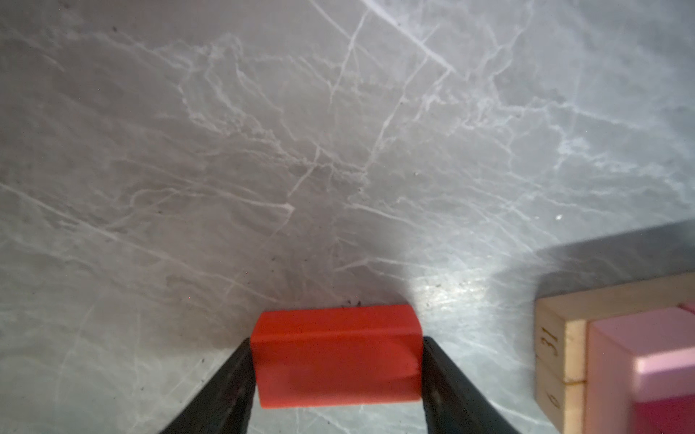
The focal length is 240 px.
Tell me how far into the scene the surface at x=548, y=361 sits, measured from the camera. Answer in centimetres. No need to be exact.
About 10 cm.
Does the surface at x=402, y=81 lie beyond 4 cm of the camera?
Yes
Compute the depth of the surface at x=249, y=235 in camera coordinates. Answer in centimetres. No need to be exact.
Estimated at 9 cm.
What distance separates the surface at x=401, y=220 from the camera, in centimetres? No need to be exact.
Estimated at 9 cm.
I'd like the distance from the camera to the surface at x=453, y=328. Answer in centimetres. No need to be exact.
10 cm or so.
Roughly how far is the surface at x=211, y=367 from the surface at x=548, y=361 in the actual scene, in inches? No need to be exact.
Somewhere around 5 in.
